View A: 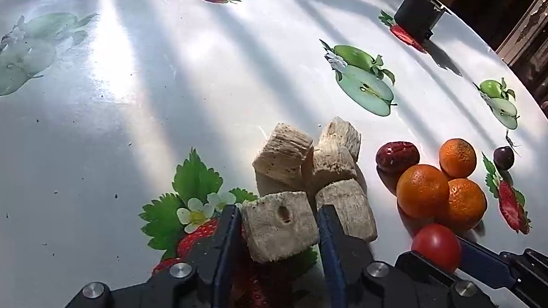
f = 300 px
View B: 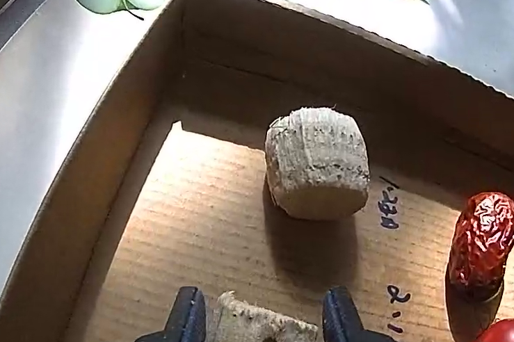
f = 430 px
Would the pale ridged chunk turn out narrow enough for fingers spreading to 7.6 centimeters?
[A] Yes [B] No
[A]
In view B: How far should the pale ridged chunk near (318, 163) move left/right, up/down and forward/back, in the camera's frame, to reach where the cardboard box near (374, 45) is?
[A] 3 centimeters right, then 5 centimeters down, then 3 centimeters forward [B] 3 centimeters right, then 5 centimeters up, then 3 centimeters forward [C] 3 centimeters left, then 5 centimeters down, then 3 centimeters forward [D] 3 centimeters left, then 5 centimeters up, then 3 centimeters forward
[B]
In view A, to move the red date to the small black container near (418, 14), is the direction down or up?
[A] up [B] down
[A]
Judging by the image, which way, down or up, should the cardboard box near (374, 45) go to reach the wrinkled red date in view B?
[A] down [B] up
[A]
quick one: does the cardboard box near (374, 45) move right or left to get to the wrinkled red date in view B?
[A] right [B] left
[A]
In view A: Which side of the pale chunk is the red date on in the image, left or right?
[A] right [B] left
[A]
